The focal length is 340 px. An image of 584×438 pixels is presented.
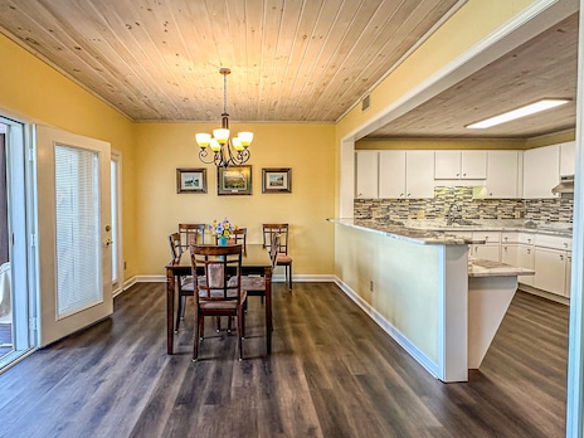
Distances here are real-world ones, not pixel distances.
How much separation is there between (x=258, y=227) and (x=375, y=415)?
12.5 ft

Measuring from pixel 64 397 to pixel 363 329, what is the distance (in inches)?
107

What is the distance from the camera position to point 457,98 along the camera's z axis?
390 centimetres

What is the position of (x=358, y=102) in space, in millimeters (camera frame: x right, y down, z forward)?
(828, -1521, 4592)

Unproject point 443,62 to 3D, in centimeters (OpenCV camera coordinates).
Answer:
(105, -111, 254)

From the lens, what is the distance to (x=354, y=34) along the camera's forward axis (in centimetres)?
271

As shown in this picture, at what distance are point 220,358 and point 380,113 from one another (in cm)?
292

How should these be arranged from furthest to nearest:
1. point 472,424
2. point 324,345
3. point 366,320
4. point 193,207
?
1. point 193,207
2. point 366,320
3. point 324,345
4. point 472,424

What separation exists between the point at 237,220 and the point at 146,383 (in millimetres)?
3418

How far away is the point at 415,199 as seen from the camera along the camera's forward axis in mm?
6245

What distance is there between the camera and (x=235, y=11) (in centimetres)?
231

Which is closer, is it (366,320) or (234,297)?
(234,297)

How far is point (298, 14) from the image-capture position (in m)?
2.39

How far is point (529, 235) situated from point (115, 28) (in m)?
5.78

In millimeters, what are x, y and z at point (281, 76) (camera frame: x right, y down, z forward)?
(-133, -1486, 3568)

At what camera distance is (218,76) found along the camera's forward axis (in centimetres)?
351

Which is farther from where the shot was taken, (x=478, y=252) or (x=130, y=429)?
(x=478, y=252)

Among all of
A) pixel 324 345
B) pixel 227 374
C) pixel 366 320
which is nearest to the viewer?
pixel 227 374

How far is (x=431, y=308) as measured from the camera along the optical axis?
2.83m

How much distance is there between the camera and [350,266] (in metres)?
4.99

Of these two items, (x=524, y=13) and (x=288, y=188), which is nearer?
(x=524, y=13)

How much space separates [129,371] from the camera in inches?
102

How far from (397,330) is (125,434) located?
2454mm
